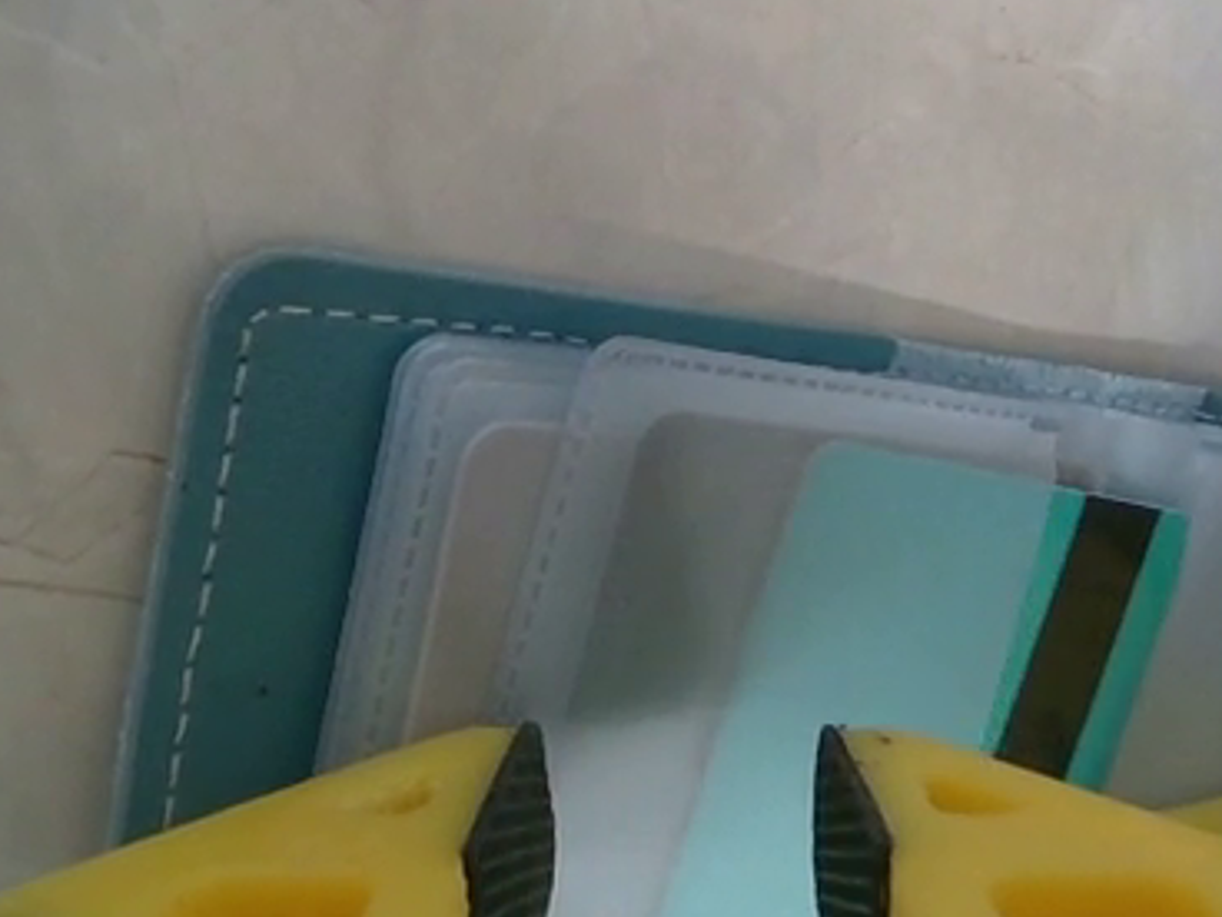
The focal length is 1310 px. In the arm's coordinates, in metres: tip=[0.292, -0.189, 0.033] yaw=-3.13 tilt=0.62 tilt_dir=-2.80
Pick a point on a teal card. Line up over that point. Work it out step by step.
Teal card: pixel (904, 566)
Spot straight below the gripper: (608, 732)
Error right in the image ≈ 0.027 m
Error up in the image ≈ 0.007 m
Image right, in the arm's axes = (cos(yaw), sin(yaw)) = (cos(-3.13), sin(-3.13)) = (-1.000, -0.012)
Image up, in the arm's axes = (-sin(yaw), cos(yaw)) = (0.012, -1.000)
Move = error right × image right + error up × image up = 0.027 × (-1.000, -0.012) + 0.007 × (0.012, -1.000) = (-0.027, -0.007) m
New position = tip + move = (0.292, -0.189) + (-0.027, -0.007) = (0.265, -0.196) m
Length of the move = √((-0.027)² + (-0.007)²) = 0.028 m
Lined up before the move (within 0.02 m)? 0.028 ≥ 0.02, so no
